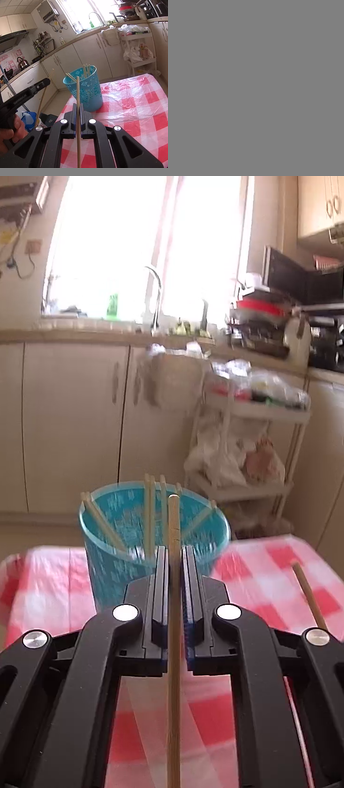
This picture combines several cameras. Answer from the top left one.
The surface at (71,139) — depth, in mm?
Looks like 229 millimetres.

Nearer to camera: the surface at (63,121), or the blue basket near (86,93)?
It looks like the surface at (63,121) is nearer.

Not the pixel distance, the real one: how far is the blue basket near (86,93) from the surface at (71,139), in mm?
About 178 millimetres apart.

